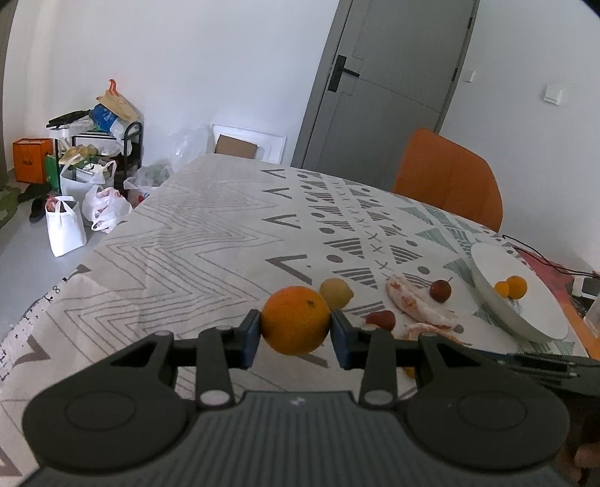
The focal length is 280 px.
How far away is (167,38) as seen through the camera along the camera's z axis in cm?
117.2

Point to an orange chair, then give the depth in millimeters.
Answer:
(450, 175), 817 millimeters

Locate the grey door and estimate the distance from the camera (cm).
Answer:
[390, 86], 143.7 cm

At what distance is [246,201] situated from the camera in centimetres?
35.6

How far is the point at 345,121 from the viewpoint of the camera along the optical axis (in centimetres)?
156.5

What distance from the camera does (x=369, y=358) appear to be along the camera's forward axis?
0.265 ft

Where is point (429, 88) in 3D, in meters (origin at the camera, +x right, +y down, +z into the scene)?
(0.845, -1.047, 1.439)

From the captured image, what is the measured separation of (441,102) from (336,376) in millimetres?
1928

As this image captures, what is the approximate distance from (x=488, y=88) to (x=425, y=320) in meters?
1.63

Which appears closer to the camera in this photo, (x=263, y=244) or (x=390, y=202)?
(x=263, y=244)

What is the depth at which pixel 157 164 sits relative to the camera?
4.801ft

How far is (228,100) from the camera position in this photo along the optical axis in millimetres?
1458

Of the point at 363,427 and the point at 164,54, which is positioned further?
the point at 164,54

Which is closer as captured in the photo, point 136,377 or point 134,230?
point 136,377

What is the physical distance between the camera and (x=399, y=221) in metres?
0.43

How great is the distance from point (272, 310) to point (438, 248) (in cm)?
34.6

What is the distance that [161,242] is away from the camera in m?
0.24

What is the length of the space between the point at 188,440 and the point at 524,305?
47.2 centimetres

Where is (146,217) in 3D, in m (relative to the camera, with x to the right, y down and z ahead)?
(-0.165, -0.036, 0.268)

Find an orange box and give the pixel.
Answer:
(32, 159)
